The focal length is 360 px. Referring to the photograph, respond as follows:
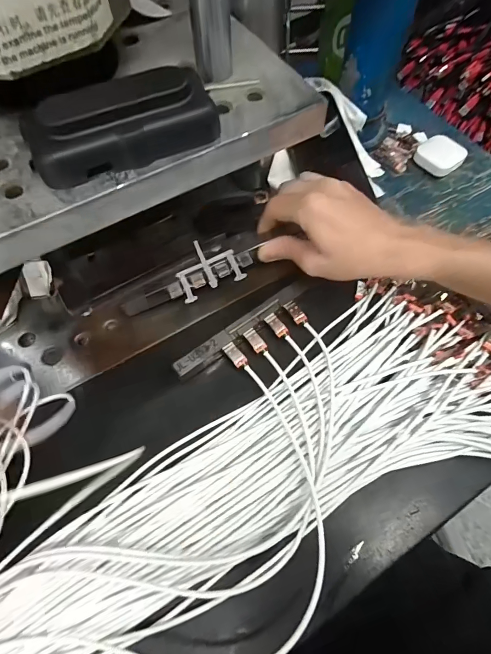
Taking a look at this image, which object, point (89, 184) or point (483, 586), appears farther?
point (483, 586)

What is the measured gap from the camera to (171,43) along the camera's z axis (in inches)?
10.49

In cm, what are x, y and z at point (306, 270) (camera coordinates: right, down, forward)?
(5.5, -5.1, 32.7)

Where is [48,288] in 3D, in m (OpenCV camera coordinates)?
(-0.197, -0.038, 0.363)

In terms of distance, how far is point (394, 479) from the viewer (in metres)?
0.295

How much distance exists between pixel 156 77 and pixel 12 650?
357mm

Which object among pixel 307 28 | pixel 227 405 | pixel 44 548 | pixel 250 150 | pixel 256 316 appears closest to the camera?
pixel 250 150

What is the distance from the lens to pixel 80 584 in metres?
0.240

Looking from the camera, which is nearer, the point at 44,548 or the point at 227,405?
the point at 44,548

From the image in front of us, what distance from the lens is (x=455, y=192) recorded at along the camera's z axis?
43.0 centimetres

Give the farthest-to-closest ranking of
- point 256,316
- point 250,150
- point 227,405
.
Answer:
point 227,405 > point 256,316 > point 250,150

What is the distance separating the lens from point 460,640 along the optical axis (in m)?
0.388

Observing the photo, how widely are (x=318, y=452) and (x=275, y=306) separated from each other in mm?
138

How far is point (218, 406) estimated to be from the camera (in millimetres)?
378

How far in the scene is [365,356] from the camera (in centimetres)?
31.6

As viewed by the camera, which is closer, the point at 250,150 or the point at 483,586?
the point at 250,150

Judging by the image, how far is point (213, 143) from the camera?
217 mm

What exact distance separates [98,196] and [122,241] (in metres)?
0.168

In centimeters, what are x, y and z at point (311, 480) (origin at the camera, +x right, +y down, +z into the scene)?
(4.7, 11.0, 26.0)

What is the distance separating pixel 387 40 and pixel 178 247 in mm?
299

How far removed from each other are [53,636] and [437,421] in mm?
308

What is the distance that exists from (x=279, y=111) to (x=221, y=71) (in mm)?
53

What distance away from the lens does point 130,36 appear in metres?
0.269
